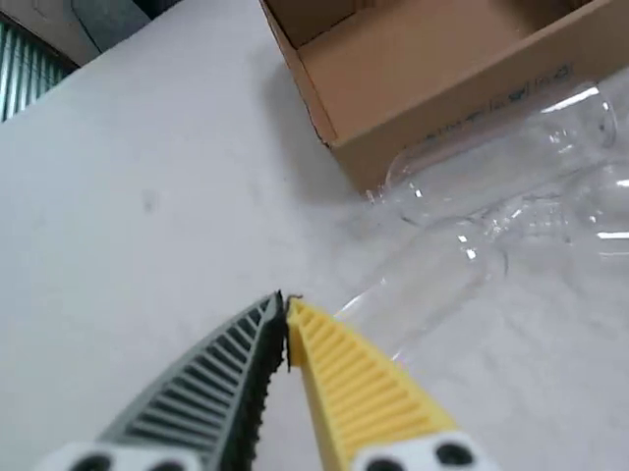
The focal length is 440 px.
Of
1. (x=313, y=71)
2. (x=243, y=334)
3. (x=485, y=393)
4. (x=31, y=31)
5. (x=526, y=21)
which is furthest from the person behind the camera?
(x=31, y=31)

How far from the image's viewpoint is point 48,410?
0.309m

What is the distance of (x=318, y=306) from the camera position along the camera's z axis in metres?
0.242

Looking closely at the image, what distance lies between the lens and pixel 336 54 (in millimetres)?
337

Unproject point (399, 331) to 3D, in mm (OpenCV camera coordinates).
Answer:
(41, 46, 216)

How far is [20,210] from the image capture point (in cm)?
46.1

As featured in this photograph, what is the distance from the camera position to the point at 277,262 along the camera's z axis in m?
0.266

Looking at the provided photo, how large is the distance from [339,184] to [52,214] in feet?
1.009

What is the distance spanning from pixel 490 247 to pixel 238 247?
152mm

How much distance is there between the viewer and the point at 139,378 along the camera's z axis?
280 mm

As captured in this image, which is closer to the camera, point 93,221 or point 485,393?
point 485,393

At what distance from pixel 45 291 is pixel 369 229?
0.292 meters

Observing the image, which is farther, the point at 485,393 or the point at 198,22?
the point at 198,22

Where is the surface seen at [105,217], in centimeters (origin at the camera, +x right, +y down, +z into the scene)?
(-17.8, -1.7, 37.8)

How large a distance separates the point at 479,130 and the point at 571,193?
2.31 inches

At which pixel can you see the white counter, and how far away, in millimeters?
(129,196), 374 millimeters

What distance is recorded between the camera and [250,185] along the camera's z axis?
12.10 inches

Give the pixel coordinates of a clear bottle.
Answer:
(424, 294)

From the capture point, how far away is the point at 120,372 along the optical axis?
11.38 inches
